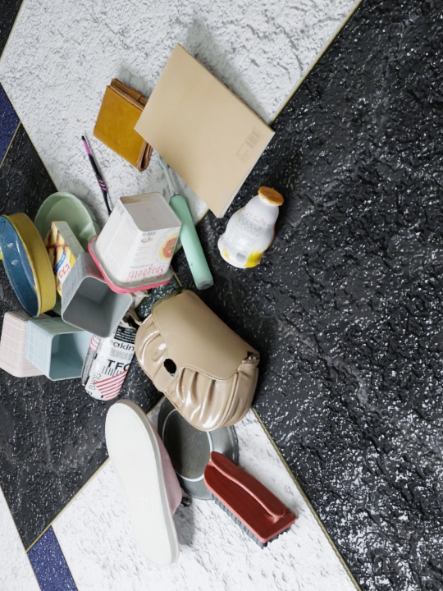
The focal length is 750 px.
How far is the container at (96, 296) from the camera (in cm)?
121.6
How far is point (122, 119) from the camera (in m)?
1.190
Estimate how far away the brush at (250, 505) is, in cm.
104.4
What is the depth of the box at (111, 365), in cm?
130.3
